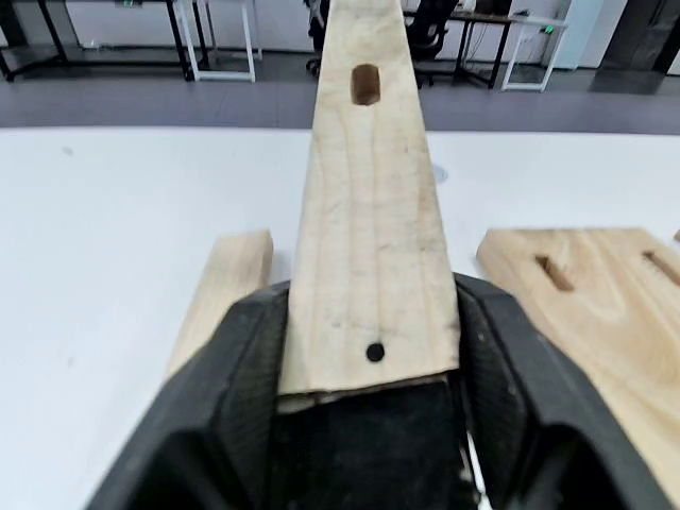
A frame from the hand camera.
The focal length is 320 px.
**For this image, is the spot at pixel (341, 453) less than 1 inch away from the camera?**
no

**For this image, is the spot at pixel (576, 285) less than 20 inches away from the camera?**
yes

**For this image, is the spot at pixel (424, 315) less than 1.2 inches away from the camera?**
no

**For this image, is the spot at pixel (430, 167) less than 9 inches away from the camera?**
yes

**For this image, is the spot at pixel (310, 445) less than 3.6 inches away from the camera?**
yes

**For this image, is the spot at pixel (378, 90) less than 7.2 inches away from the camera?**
yes

